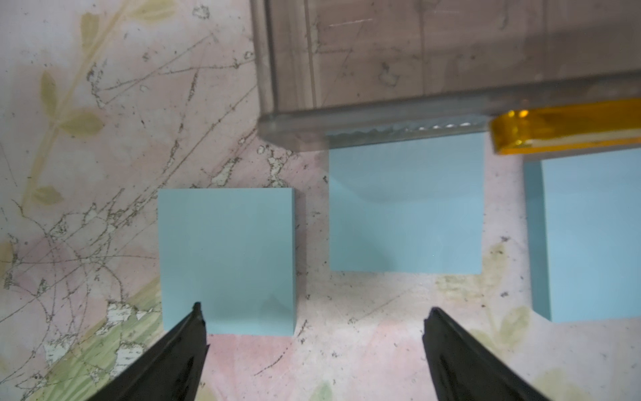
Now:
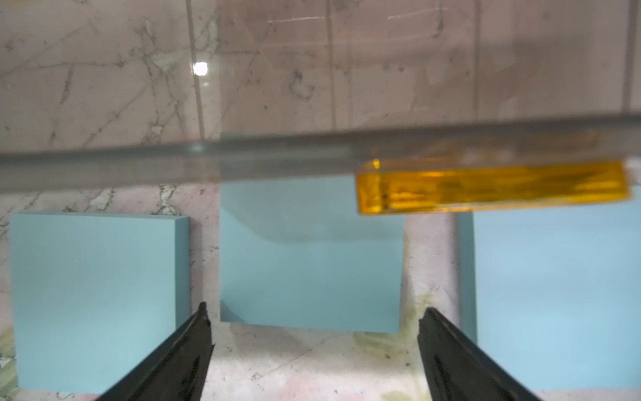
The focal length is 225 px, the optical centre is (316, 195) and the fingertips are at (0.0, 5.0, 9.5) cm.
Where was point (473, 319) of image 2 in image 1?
[545, 263]
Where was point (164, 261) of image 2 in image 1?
[282, 223]
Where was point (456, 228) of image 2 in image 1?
[523, 188]
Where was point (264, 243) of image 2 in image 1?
[366, 204]
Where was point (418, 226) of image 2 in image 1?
[490, 187]
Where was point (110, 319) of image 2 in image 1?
[236, 273]
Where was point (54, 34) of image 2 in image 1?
[183, 45]
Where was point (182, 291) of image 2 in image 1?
[293, 250]
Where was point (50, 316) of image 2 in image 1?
[187, 272]
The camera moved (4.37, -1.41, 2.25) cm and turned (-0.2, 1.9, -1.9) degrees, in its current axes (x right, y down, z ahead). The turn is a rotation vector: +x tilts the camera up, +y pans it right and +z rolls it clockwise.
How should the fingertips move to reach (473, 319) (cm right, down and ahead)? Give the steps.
In image 1: (545, 263)
Lens distortion: small
Without the rotation = (545, 263) rotated by (0.2, -1.9, 1.9) degrees = (528, 267)
Shift in x = 528 − 473 = 55 px
Pixels from centre = 528 − 316 = 212 px
Depth = (focal length × move right − pixels from centre × move ahead) / shift = (225 × 4.37 − 212 × 2.25) / 55 = (983.25 − 477) / 55 = 506.25 / 55 = 9.2 cm
Right of the camera ≈ 6.5 cm
Down from the camera ≈ 4.8 cm
Offset = (right, down, depth) − fingertips = (6.5, 4.8, 9.2) − (0.0, 5.0, 9.5) = (6.5, -0.2, -0.3) cm
Between the fingers? no
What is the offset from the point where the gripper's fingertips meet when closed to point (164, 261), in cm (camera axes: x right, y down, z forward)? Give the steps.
In image 1: (282, 223)
Lens distortion: small
Without the rotation = (282, 223) rotated by (0.2, -1.9, 1.9) degrees = (273, 221)
Shift in x = 273 − 164 = 109 px
Pixels from centre = 273 − 316 = -43 px
Depth = (focal length × move right − pixels from centre × move ahead) / shift = (225 × 4.37 − (-43) × 2.25) / 109 = (983.25 − (-96.75)) / 109 = 1080 / 109 = 9.9 cm
Right of the camera ≈ -6.7 cm
Down from the camera ≈ 2.7 cm
Offset = (right, down, depth) − fingertips = (-6.7, 2.7, 9.9) − (0.0, 5.0, 9.5) = (-6.7, -2.3, 0.4) cm
Between the fingers? no
